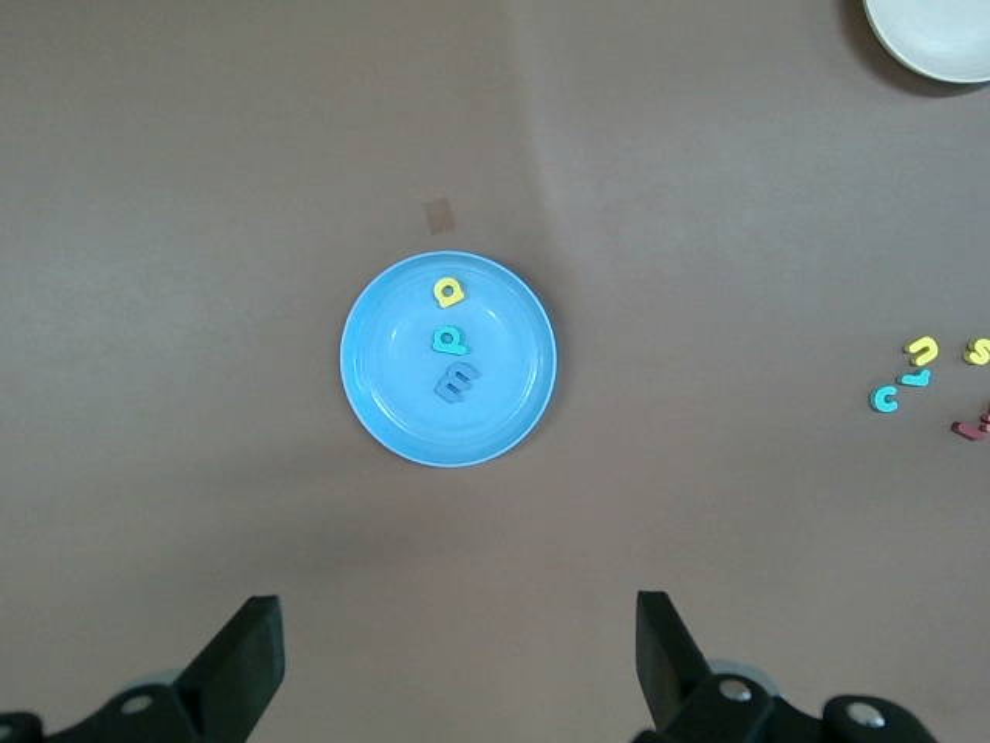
### Let's figure out how wide the blue plate is. In m, please.
About 0.196 meters.

### What is the distance between the camera and the blue plate (m)?
About 0.565 meters.

